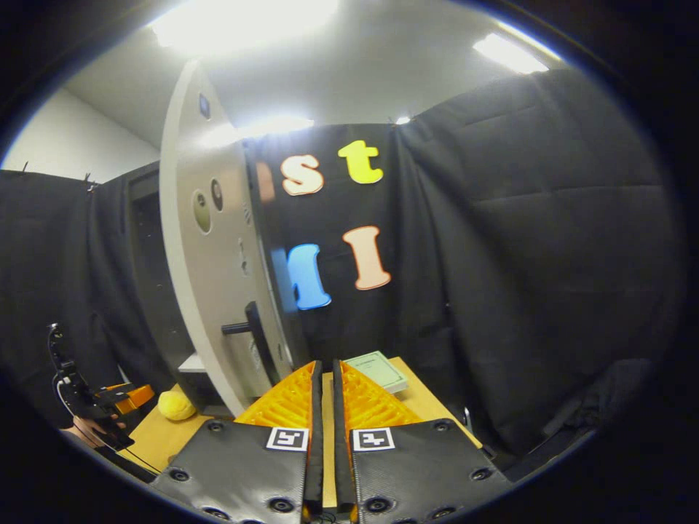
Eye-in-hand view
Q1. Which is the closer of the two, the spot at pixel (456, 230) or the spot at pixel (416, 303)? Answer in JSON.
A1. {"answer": "spot at pixel (456, 230)"}

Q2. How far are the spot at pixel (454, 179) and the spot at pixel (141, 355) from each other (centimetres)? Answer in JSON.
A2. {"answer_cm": 163.6}

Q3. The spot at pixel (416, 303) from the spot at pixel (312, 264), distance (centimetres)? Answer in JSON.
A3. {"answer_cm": 52.5}

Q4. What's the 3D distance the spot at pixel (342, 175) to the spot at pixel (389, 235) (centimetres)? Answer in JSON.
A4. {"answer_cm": 39.7}

